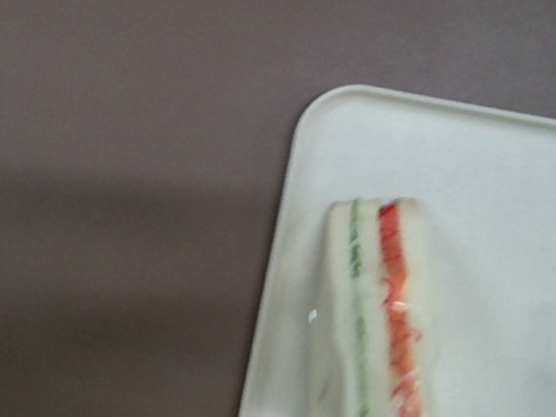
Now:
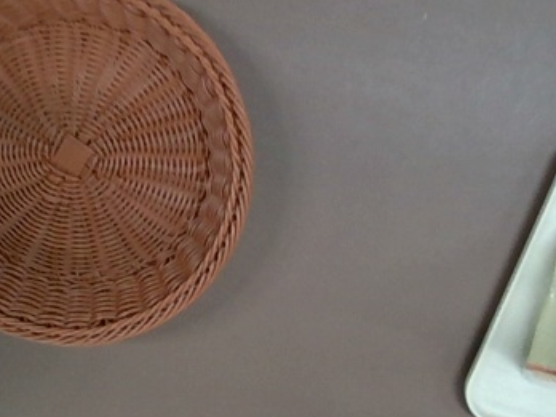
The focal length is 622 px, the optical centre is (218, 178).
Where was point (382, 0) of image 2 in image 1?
out of view
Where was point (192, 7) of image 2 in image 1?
out of view
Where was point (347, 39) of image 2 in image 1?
[0, 13]
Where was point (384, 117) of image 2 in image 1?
[62, 106]
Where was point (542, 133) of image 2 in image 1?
[270, 97]
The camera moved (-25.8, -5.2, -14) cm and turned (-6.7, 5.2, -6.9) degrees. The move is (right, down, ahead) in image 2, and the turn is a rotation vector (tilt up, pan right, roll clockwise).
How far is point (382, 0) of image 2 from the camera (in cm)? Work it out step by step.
In image 1: out of view, so can't triangulate
Depth ≈ 49.2 cm
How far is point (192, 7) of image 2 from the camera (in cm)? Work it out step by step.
In image 1: out of view, so can't triangulate
Depth ≈ 50.1 cm
